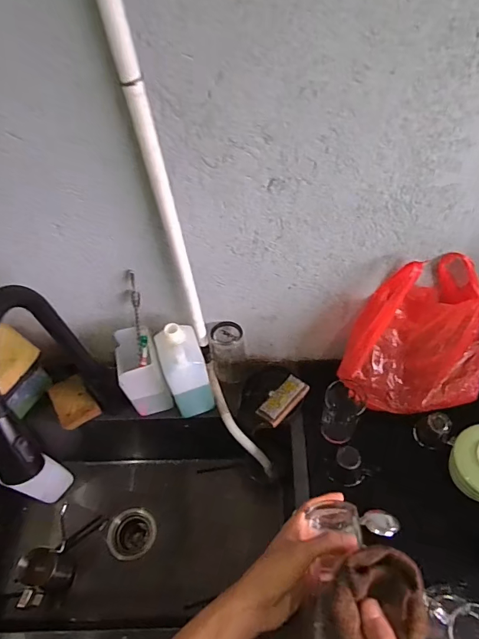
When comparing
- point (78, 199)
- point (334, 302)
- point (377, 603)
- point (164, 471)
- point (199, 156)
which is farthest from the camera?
point (164, 471)

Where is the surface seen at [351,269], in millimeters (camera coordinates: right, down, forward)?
(184, -78, 659)

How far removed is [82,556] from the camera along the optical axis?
88.7cm

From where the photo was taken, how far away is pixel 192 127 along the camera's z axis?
490 millimetres

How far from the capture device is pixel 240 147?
1.667 ft

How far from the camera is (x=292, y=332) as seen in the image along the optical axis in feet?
2.60

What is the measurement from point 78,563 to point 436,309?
3.006 ft

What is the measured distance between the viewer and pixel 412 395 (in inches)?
28.87

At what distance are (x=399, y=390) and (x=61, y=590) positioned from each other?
81.4 centimetres

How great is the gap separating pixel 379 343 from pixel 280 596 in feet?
1.53

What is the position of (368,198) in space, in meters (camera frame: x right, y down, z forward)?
(0.177, -0.161, 0.558)

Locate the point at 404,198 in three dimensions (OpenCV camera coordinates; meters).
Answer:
(0.225, -0.161, 0.556)

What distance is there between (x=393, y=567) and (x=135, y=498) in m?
0.83

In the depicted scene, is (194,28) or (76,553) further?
(76,553)

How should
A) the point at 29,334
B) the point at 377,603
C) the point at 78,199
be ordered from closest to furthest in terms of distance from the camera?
the point at 377,603, the point at 78,199, the point at 29,334

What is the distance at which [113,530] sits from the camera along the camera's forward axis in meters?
0.91

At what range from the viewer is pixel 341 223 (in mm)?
591

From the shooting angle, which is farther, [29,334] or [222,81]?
[29,334]

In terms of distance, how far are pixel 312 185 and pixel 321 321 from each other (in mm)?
295

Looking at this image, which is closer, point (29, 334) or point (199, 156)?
point (199, 156)

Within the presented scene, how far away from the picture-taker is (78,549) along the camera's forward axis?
34.59 inches

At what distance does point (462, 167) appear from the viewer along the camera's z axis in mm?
515

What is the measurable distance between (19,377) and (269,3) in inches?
26.99
